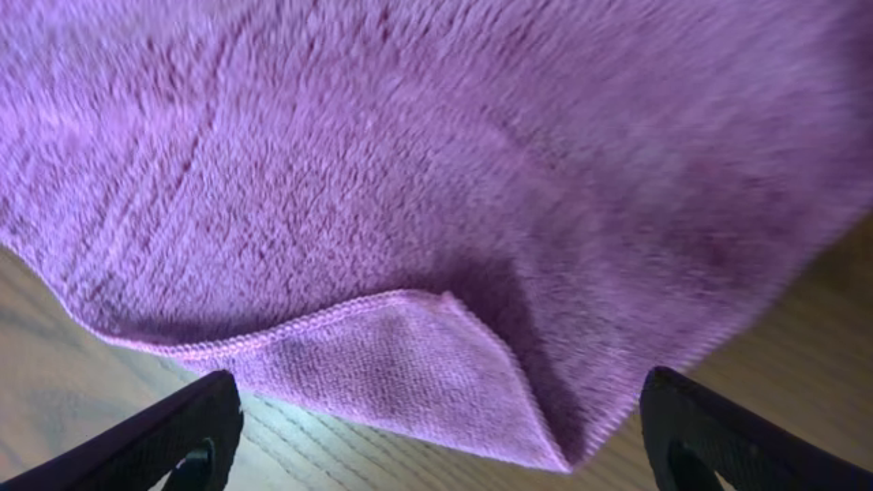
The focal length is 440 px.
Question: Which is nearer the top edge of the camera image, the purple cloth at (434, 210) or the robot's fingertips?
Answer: The purple cloth at (434, 210)

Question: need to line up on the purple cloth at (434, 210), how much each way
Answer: 0.0 cm right and 2.1 cm up

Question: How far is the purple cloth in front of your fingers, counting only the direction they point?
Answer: Around 6.3 cm

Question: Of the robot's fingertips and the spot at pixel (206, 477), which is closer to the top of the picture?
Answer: The robot's fingertips

